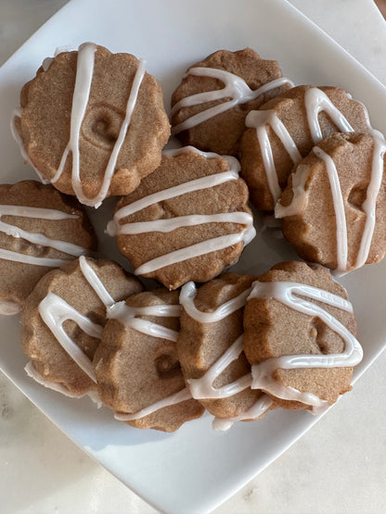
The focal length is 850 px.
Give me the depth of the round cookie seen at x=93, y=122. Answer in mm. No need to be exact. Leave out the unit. 336
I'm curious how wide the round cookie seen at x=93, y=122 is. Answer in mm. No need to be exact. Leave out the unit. 60
